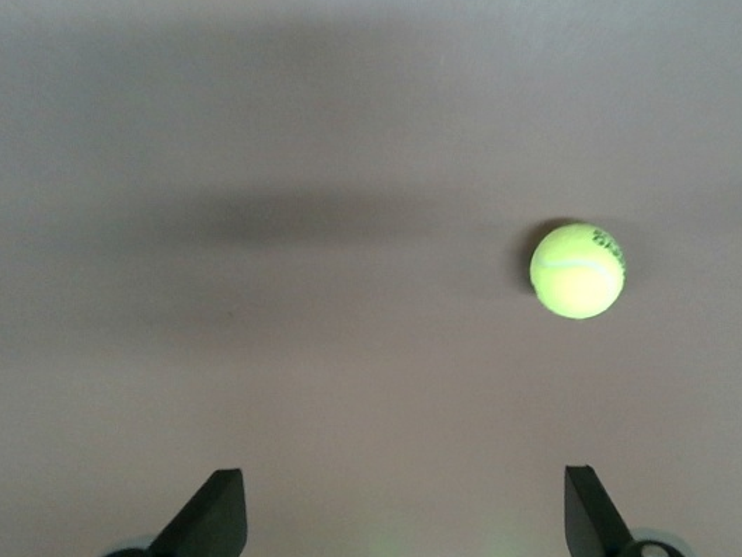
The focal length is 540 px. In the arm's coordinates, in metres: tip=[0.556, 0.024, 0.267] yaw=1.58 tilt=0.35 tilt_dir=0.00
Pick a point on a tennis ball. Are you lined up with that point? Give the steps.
Tennis ball: pixel (575, 261)
Going straight down, the gripper lands at: (422, 197)
Error right in the picture ≈ 0.104 m
Error up in the picture ≈ -0.029 m
Picture right, in the arm's axes = (cos(yaw), sin(yaw)) = (cos(1.58), sin(1.58)) = (-0.009, 1.000)
Picture up, in the arm's axes = (-sin(yaw), cos(yaw)) = (-1.000, -0.009)
Move = error right × picture right + error up × picture up = 0.104 × (-0.009, 1.000) + (-0.029) × (-1.000, -0.009) = (0.028, 0.104) m
Target = tip + move = (0.556, 0.024) + (0.028, 0.104) = (0.584, 0.128) m
Length of the move = √(0.028² + 0.104²) = 0.108 m
Lined up (within 0.02 m)? 0.108 ≥ 0.02, so no
